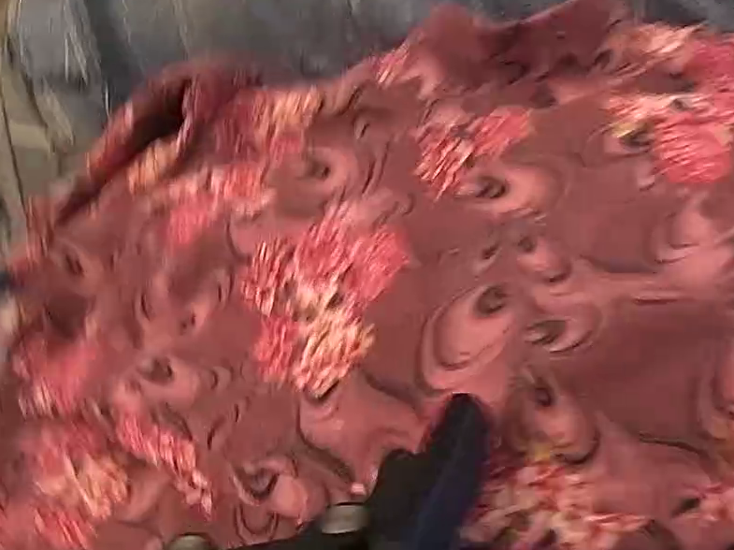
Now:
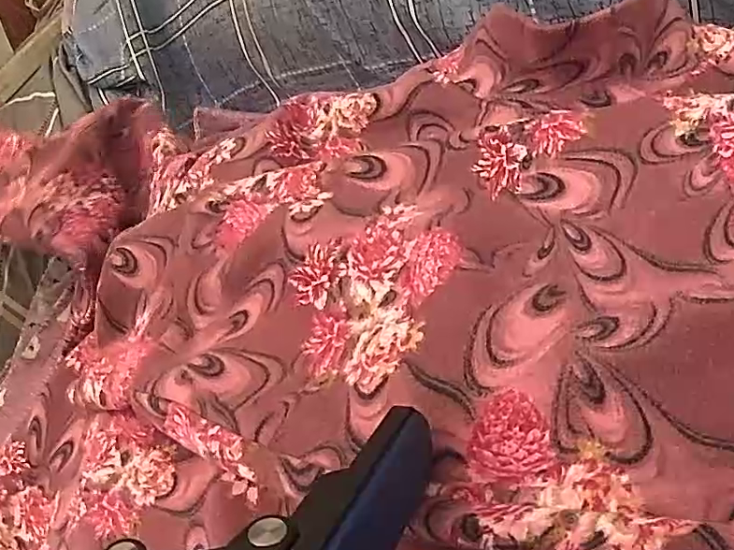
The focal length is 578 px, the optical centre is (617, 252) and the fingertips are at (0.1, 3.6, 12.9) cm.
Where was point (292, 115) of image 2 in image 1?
[236, 113]
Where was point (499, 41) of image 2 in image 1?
[442, 42]
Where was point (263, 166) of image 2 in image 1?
[207, 165]
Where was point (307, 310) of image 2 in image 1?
[254, 313]
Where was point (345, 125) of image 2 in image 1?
[289, 124]
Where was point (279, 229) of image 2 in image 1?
[224, 231]
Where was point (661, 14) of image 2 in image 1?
[604, 15]
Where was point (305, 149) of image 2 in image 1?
[249, 147]
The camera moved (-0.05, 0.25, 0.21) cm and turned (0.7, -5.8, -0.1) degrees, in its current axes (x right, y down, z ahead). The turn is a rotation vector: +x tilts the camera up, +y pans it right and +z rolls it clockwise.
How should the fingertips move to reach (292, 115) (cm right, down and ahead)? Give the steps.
Match in image 1: (236, 113)
Lens distortion: too large to triangulate
Estimated depth ≈ 19.9 cm
Right of the camera ≈ -13.0 cm
Down from the camera ≈ -5.5 cm
From the fingertips = (right, down, depth) − fingertips = (-13.0, -5.5, 19.9) − (0.1, 3.6, 12.9) = (-13.1, -9.1, 7.0) cm
If I closed now, would that point be between the fingertips? no
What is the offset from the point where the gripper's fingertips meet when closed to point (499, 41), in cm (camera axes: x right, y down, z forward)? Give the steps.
Match in image 1: (442, 42)
Lens distortion: too large to triangulate
Estimated depth ≈ 20.4 cm
Right of the camera ≈ -4.4 cm
Down from the camera ≈ -7.9 cm
From the fingertips = (right, down, depth) − fingertips = (-4.4, -7.9, 20.4) − (0.1, 3.6, 12.9) = (-4.5, -11.5, 7.5) cm
If I closed now, would that point be between the fingertips? no
